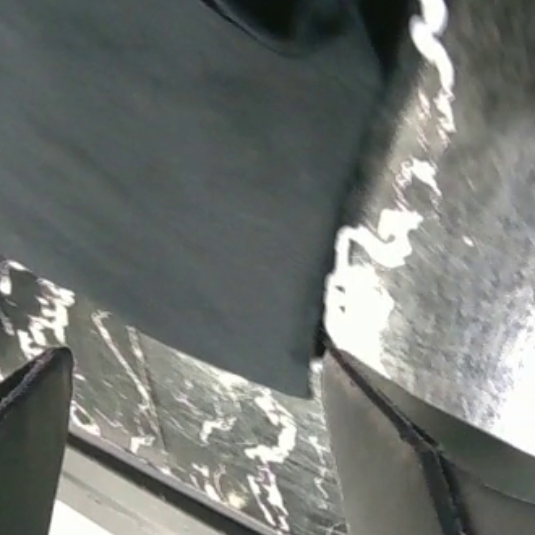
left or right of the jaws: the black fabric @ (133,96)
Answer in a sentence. Relative to my fingers, the black fabric @ (133,96) is on my left.
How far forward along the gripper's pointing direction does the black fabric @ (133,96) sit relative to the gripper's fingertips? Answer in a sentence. In the pointing direction, the distance still to close between the jaws and the black fabric @ (133,96) is 3.7 inches.
